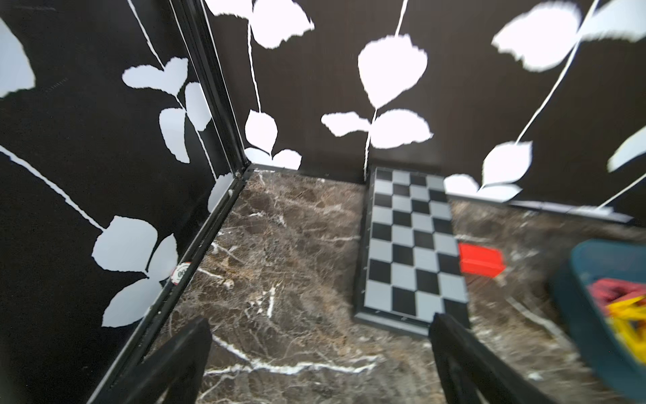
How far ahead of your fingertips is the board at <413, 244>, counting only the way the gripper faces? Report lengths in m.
0.213 m.

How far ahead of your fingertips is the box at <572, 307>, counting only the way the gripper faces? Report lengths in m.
0.131 m.

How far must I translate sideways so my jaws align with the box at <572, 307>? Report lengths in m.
Right 0.321 m.

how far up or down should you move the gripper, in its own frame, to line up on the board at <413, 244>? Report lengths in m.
Down 0.128 m.

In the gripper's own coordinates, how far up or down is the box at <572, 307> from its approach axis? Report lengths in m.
Down 0.157 m.

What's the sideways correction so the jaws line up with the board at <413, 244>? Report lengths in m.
Right 0.145 m.

